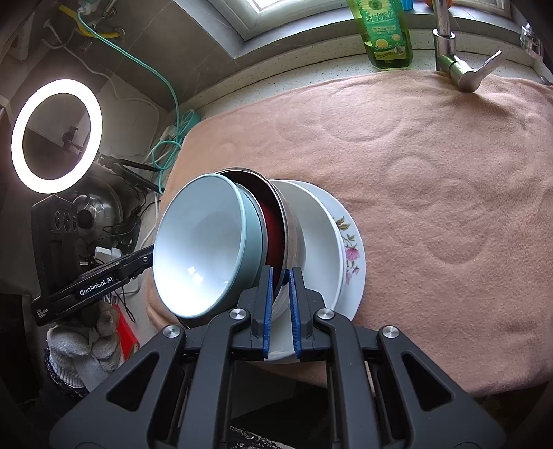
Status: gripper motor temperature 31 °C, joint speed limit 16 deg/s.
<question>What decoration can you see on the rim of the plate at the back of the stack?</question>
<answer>It has a floral pattern with pink flowers and green leaves.</answer>
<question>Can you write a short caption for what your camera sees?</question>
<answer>A robot gripper reaches toward a stack of bowls and plates on a pinkish-brown cloth.</answer>
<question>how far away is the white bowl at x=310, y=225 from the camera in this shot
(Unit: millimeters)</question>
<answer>185 mm</answer>
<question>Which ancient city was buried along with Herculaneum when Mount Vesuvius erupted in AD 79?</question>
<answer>Pompeii was buried along with Herculaneum in that eruption.</answer>
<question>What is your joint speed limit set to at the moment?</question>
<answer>16 deg/s.</answer>
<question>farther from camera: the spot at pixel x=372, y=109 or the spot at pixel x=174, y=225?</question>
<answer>the spot at pixel x=372, y=109</answer>
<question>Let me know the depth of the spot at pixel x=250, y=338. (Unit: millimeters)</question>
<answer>70 mm</answer>
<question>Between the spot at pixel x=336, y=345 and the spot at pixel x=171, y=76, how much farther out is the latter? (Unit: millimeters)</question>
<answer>405 mm</answer>
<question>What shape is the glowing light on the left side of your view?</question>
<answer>A ring.</answer>
